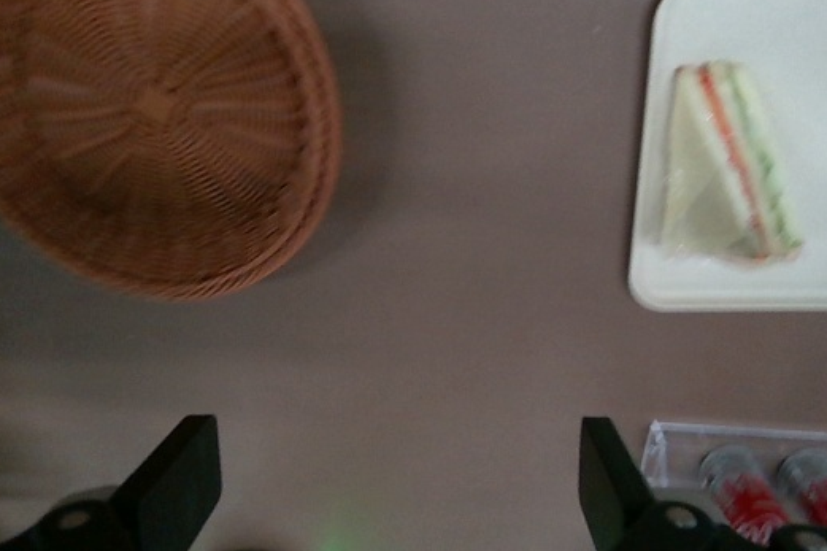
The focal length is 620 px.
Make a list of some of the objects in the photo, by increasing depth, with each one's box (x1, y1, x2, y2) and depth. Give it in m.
wrapped sandwich: [662, 60, 802, 260], 0.408 m
red soda bottle: [700, 445, 789, 545], 0.557 m

